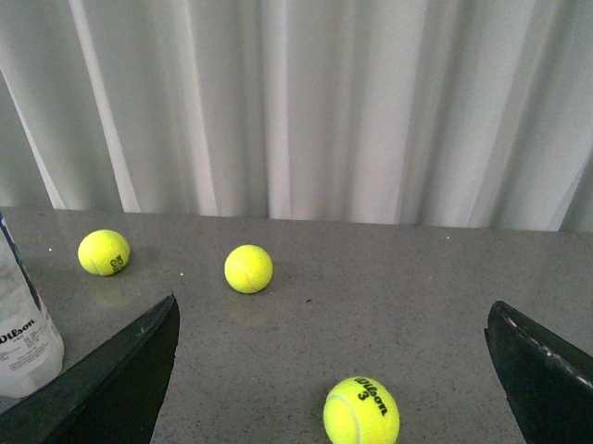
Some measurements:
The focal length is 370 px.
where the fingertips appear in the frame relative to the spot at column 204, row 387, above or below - above
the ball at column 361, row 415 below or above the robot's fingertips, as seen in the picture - below
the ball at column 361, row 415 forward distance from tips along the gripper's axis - 109 mm
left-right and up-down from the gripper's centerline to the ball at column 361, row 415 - 46 mm to the right / 219 mm down
